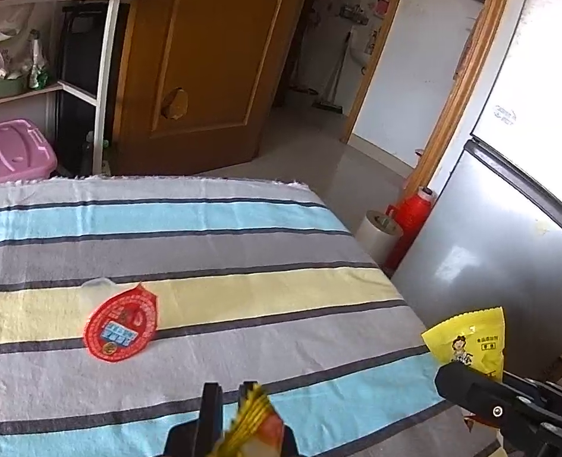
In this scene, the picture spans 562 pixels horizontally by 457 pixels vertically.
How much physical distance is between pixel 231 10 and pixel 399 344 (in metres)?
1.265

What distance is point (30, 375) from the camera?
0.494ft

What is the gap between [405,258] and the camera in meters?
0.875

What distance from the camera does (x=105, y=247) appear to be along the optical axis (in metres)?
0.254

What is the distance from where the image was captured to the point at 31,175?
642 mm

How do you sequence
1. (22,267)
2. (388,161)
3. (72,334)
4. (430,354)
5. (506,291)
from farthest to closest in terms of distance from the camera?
(388,161), (506,291), (430,354), (22,267), (72,334)

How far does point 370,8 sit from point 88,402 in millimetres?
3945

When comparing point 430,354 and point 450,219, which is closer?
point 430,354

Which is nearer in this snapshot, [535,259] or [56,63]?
[535,259]

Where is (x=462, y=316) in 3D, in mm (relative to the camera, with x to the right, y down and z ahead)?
(94, 40, 167)

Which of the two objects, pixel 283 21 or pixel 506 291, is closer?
pixel 506 291

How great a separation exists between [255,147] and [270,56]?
0.468 m

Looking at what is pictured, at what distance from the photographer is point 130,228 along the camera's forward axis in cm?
28.2

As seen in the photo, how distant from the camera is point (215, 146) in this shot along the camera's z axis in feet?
4.899

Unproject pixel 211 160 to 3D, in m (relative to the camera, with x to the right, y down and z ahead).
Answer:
(-0.287, -0.292, 1.522)

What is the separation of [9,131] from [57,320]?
34.83 inches

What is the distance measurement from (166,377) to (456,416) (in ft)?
0.690

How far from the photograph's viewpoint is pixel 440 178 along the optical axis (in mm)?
1251

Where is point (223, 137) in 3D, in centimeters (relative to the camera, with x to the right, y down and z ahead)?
(-23.2, -38.8, 150.6)

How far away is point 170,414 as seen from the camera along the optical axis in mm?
165

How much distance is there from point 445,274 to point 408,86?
186.5 centimetres

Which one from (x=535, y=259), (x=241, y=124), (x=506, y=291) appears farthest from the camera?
(x=241, y=124)

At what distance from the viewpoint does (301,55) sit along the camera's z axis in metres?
3.044
